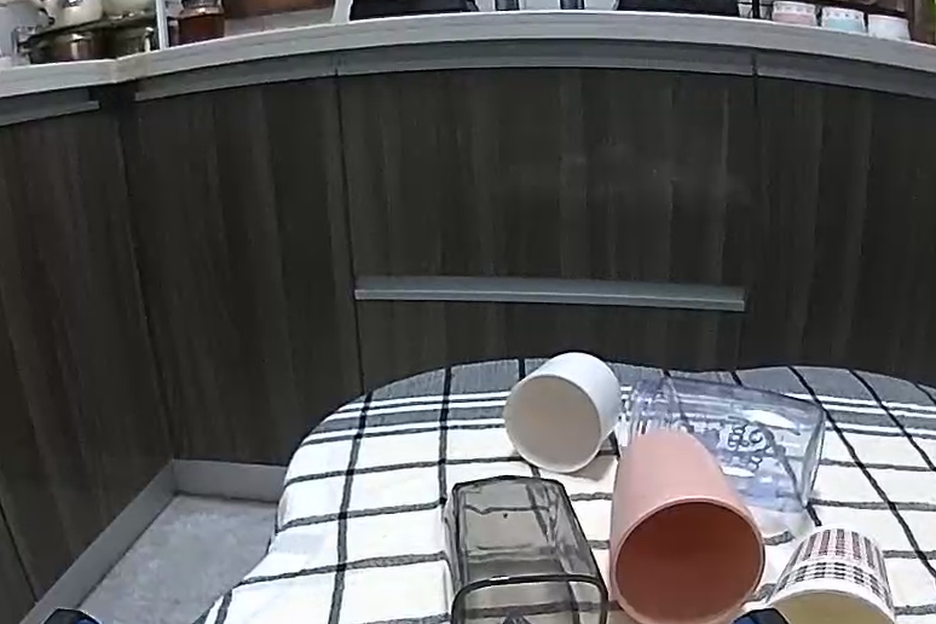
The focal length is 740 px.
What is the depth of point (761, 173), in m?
0.951
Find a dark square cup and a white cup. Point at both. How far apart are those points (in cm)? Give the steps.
Dark square cup: pixel (521, 583), depth ≈ 38.2 cm
White cup: pixel (564, 411), depth ≈ 47.4 cm
Difference in the image plane ≈ 9.8 cm
Depth difference = 47.4 − 38.2 = 9.2 cm
Straight-line distance = √(difference in the image plane² + depth difference²) = √(9.8² + 9.2²) = 13.4 cm
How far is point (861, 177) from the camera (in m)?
0.911
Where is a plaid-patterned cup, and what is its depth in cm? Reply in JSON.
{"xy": [842, 613], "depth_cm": 24.7}
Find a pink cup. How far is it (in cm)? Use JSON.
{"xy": [685, 535], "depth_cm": 35.0}
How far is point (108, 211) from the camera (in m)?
1.114
